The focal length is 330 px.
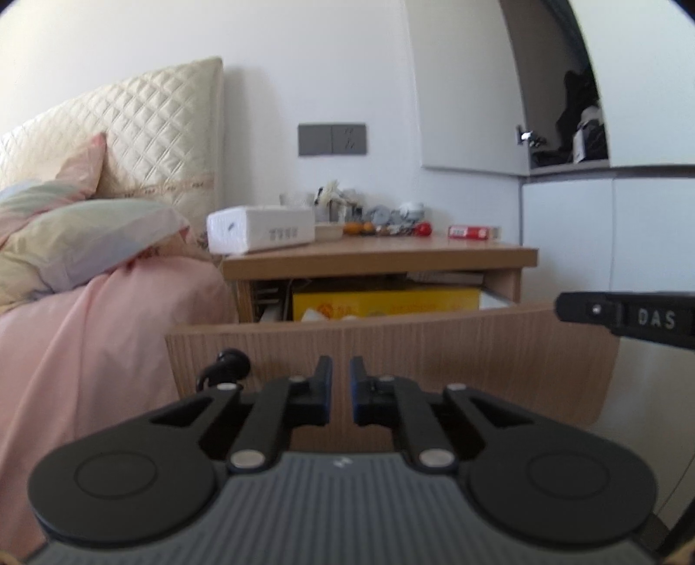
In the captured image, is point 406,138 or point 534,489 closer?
point 534,489

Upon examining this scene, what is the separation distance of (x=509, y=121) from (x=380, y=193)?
18.07 inches

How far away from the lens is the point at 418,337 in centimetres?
20.3

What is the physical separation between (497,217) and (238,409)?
914 mm

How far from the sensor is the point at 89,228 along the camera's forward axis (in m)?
0.314

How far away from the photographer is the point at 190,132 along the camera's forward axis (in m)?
0.583

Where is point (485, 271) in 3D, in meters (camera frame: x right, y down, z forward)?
(0.223, -0.027, 0.476)

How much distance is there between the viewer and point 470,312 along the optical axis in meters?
0.211

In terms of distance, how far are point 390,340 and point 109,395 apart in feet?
0.731

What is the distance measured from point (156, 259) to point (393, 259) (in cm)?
37.4

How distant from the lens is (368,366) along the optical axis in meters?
0.205

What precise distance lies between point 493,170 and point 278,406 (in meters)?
0.897

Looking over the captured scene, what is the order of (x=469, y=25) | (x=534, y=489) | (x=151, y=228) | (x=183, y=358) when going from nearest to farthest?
1. (x=534, y=489)
2. (x=183, y=358)
3. (x=151, y=228)
4. (x=469, y=25)

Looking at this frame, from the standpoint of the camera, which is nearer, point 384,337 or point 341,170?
point 384,337

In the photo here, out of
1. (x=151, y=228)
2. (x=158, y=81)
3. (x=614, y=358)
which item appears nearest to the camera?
(x=614, y=358)

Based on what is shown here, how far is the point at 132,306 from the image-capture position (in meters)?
0.295

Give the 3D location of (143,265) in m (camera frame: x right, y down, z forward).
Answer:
(-0.297, -0.034, 0.406)

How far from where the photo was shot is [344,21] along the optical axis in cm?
66.5

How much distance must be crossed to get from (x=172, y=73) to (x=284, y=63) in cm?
29.3

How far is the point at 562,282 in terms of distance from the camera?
26.98 inches

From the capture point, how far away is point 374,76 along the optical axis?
0.716 metres

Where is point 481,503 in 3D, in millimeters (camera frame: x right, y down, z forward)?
(24, 38, 43)

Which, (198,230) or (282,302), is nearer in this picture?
(282,302)
